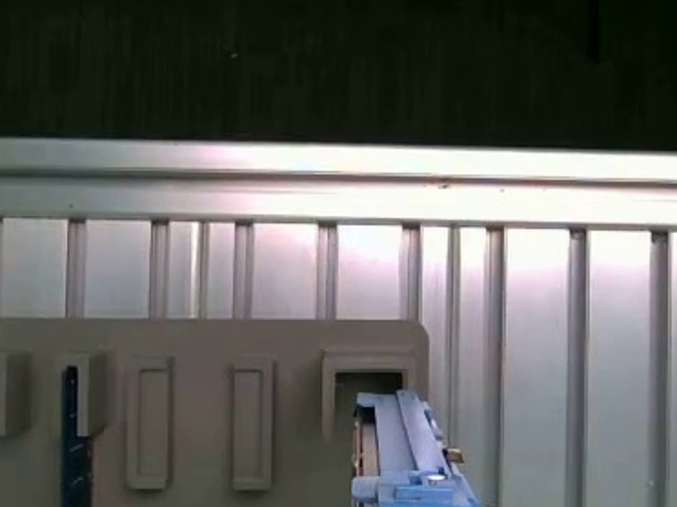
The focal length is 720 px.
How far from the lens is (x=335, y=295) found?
343 millimetres

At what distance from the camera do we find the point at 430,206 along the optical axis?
1.123 ft

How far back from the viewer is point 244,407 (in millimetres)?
326

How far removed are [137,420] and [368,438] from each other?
159 mm

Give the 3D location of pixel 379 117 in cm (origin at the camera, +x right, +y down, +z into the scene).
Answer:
(6.8, -22.4, 118.2)

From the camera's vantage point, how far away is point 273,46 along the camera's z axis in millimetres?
1188

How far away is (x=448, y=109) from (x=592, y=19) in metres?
0.277

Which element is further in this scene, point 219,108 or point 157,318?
point 219,108

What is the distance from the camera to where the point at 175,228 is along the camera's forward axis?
34.4 cm

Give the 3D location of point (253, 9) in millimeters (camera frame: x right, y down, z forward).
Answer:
(-139, -401, 1189)

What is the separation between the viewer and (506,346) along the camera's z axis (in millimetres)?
339

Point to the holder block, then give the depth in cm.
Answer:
(204, 467), 32.9 cm

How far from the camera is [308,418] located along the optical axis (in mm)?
329

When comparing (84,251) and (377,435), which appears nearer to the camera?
(377,435)

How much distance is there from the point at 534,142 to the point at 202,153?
3.043 ft

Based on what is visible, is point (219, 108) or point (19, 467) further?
point (219, 108)

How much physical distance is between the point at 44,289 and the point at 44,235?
0.085 feet

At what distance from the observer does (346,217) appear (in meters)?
0.343
